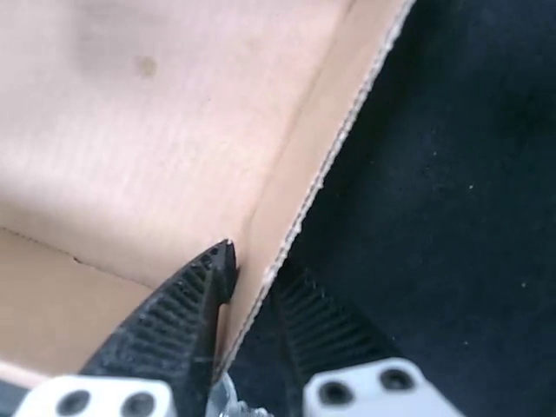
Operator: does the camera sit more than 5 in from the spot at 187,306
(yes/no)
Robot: no
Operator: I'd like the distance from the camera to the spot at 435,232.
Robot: 14.5 cm, roughly.
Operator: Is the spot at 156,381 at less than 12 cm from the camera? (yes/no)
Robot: yes
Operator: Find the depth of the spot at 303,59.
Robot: 13.3 cm, roughly.
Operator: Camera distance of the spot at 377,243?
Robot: Close to 14.6 cm.
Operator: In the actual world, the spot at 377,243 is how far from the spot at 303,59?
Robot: It's about 7.0 cm.
